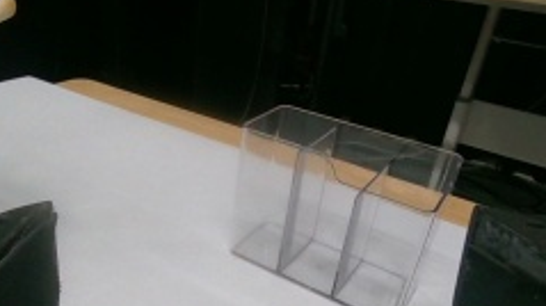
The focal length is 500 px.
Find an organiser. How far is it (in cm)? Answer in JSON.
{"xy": [343, 186], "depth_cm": 29.5}
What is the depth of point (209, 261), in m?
0.363
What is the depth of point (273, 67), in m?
1.623
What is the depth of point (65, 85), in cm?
73.9
